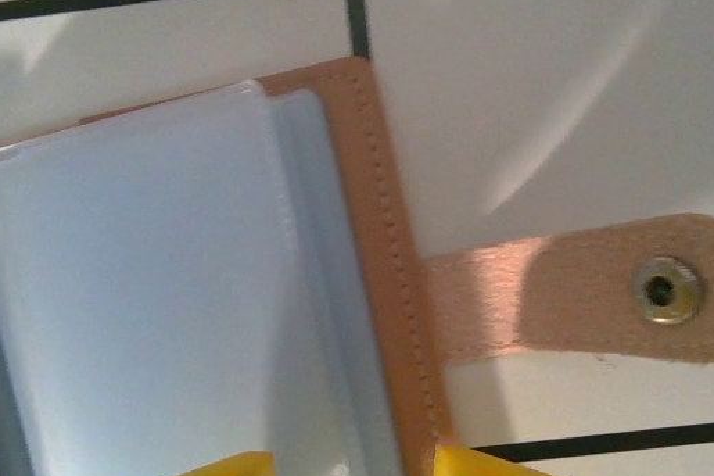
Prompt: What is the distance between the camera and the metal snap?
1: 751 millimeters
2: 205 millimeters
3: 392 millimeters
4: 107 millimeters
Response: 4: 107 millimeters

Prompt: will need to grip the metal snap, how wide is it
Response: 13 millimeters.

